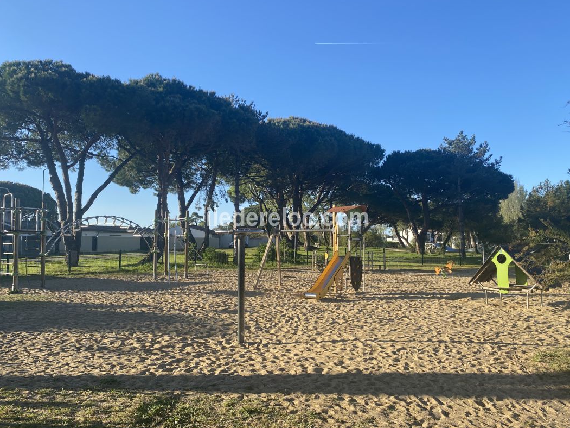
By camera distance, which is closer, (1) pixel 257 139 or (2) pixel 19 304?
(2) pixel 19 304

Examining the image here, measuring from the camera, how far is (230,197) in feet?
136

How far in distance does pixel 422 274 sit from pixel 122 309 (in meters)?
13.5

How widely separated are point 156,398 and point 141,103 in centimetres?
2113

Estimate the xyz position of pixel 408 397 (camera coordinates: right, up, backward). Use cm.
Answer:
(121, -180, -387)

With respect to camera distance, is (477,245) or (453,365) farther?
(477,245)

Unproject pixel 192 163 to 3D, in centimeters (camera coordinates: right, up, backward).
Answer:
(-668, 368, -2886)

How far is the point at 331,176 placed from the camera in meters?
33.9

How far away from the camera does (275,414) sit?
135 inches

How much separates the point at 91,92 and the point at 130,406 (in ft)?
69.5

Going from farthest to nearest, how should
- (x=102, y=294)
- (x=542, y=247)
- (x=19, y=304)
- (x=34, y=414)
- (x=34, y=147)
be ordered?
(x=34, y=147) > (x=102, y=294) > (x=19, y=304) > (x=542, y=247) > (x=34, y=414)

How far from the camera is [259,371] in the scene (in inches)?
180

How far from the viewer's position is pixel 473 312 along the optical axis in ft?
28.4

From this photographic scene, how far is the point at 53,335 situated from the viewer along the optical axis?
20.9ft

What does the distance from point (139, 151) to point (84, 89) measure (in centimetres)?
508

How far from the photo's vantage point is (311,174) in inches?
1300

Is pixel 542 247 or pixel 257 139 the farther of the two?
pixel 257 139

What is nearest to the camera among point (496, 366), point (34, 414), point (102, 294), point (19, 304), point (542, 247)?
point (34, 414)

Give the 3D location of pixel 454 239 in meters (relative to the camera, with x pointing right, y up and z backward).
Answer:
(26.79, -3.98, -62.40)

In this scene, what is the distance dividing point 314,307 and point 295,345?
3502 millimetres

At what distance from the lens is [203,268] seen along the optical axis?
2062 cm

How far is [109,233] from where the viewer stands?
42221mm

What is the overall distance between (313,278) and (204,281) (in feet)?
13.6
